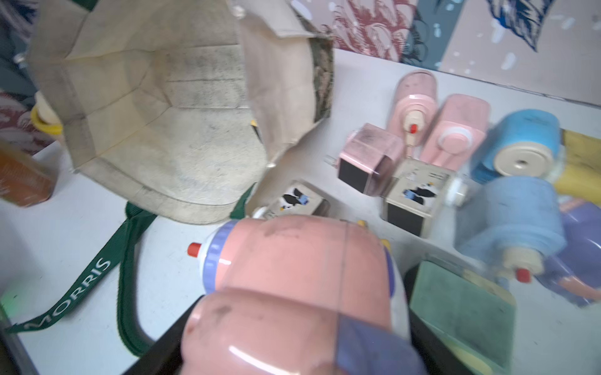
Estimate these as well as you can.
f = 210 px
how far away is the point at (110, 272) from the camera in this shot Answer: Measured from the camera, the point at (110, 272) is 274 mm away.
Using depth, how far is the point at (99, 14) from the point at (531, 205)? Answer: Measured in 3D, the distance from the point at (99, 14) to the point at (531, 205) is 453 mm.
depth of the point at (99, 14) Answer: The depth of the point at (99, 14) is 216 mm.
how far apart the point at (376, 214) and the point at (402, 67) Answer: Measured in 3D, the distance from the point at (376, 214) to the point at (402, 67) is 364 mm.
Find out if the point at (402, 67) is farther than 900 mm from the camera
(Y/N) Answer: N.
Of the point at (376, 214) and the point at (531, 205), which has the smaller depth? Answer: Of the point at (376, 214) and the point at (531, 205), the camera is closer to the point at (531, 205).
